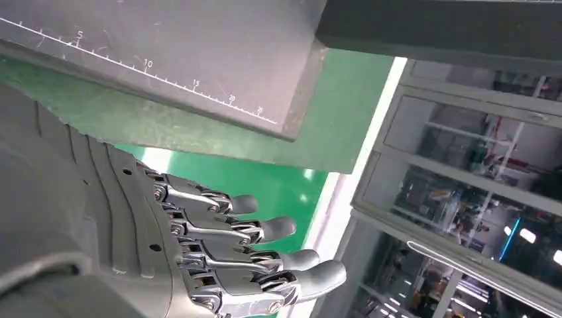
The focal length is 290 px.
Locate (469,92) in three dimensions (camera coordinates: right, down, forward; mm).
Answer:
(1383, -505, 2090)

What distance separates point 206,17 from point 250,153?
0.646ft

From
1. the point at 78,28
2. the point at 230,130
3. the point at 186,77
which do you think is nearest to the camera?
the point at 78,28

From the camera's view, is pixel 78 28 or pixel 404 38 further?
pixel 404 38

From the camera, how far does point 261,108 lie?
1.135 feet

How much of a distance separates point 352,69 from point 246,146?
0.905 feet

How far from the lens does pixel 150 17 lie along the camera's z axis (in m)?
0.22

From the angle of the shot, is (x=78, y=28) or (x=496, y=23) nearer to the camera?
(x=78, y=28)

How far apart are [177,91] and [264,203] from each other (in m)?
0.34

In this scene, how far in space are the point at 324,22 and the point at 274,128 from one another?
150 mm

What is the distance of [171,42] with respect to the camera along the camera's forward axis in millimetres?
237

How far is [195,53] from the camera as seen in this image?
257mm

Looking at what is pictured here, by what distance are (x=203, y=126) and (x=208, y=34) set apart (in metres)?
0.11

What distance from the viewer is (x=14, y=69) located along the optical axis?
0.656ft

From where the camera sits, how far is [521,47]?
9.86 inches

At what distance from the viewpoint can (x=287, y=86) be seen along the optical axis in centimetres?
36.8

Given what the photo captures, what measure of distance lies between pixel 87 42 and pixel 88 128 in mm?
82

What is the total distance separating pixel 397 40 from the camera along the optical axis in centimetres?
31.1

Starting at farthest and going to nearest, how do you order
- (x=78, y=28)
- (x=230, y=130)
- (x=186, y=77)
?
1. (x=230, y=130)
2. (x=186, y=77)
3. (x=78, y=28)

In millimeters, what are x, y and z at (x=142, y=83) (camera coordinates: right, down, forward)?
(-113, -63, 232)

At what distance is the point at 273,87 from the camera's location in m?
0.35

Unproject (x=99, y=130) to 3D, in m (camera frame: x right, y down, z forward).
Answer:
(-0.162, -0.027, 0.253)
